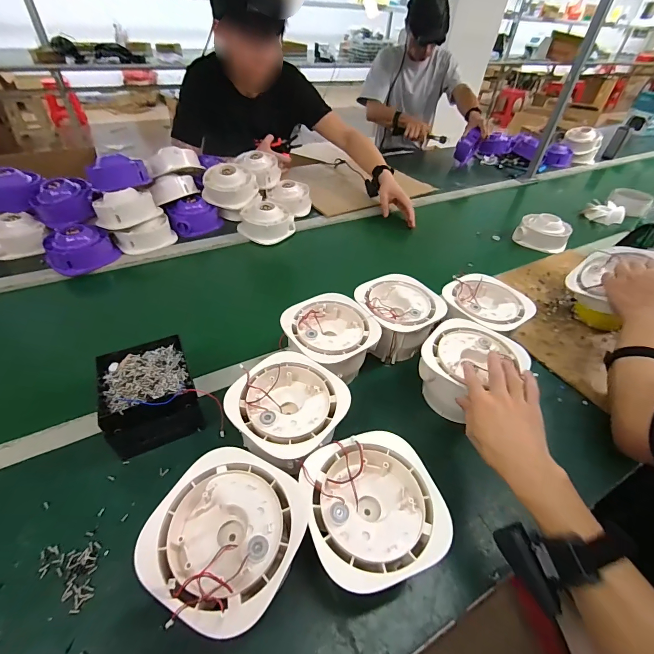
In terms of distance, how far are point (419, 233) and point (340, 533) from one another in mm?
938

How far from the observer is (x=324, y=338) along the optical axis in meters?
0.524

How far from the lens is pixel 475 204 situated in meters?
1.446

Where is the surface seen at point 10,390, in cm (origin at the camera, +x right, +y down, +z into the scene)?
(-87.0, 17.3, 92.8)

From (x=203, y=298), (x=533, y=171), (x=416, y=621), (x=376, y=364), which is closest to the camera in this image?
(x=416, y=621)

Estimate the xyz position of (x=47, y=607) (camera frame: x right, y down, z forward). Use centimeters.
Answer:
(-28.6, 28.6, 34.9)

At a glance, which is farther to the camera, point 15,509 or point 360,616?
point 15,509

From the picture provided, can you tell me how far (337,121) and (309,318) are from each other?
91.8cm

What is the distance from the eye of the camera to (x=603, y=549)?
29.6cm

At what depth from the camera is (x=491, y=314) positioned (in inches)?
23.38

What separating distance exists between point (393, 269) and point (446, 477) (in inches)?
29.78

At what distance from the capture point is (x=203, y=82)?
1.106 meters

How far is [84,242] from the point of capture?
0.747m

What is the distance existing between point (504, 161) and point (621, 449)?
4.592ft

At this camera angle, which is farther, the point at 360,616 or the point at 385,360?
the point at 385,360

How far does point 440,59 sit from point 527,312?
61.55 inches

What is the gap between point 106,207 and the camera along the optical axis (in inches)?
29.70

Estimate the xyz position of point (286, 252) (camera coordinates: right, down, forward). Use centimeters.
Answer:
(-12.7, -23.6, 107.5)

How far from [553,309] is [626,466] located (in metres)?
0.370

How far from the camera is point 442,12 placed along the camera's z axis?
136.8 centimetres

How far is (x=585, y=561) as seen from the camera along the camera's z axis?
29.1cm

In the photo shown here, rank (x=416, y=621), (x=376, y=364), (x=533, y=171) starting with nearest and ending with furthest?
(x=416, y=621)
(x=376, y=364)
(x=533, y=171)
